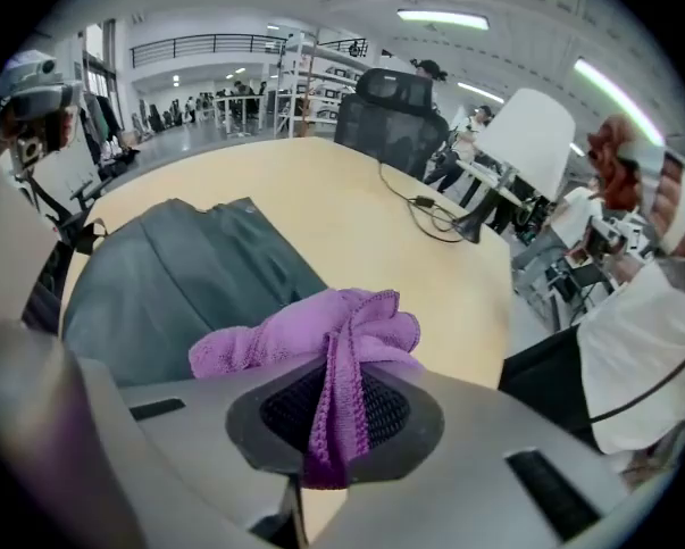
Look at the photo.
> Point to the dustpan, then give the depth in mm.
This photo doesn't show any dustpan.
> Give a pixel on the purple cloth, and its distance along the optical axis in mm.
<322, 339>, 108 millimetres
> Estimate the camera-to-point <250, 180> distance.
Point <250, 180> sits about 359 millimetres away.
